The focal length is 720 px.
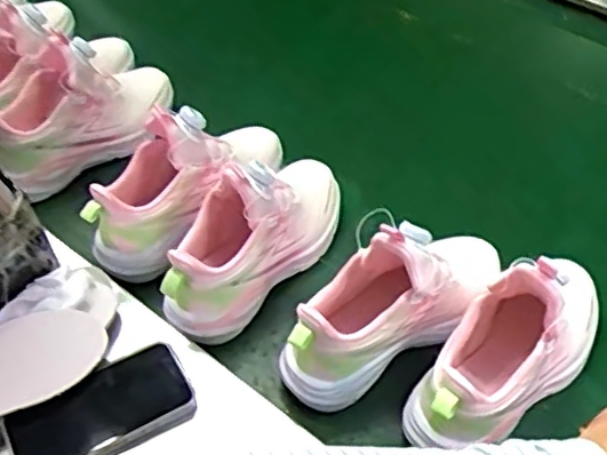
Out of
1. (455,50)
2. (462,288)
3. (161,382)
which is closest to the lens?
(161,382)

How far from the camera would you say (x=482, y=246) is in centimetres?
73.0

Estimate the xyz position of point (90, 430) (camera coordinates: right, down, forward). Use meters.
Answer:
(-0.179, 0.170, 0.602)

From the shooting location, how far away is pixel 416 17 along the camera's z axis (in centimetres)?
104.2

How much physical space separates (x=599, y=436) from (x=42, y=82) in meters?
0.633

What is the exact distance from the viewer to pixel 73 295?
640 mm

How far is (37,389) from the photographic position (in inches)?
22.82

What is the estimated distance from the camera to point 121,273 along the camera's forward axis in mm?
717

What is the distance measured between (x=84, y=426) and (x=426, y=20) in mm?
739

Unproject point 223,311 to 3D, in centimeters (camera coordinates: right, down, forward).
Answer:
(-7.4, 7.8, 66.4)

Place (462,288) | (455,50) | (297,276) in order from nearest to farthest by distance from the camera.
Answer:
(462,288) → (297,276) → (455,50)

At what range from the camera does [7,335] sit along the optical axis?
60.2 centimetres

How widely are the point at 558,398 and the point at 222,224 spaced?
36.1 cm

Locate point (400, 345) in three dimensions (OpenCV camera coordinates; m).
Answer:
(0.088, 0.107, 0.654)

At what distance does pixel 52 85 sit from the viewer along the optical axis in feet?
2.541

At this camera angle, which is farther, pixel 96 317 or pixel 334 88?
pixel 334 88

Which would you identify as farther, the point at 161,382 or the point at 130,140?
the point at 130,140

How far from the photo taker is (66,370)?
59.5cm

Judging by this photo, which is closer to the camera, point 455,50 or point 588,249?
point 588,249

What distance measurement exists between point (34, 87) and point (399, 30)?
508 millimetres

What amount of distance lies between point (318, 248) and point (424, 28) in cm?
44.5

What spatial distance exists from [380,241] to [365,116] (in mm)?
347

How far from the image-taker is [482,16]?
41.28 inches
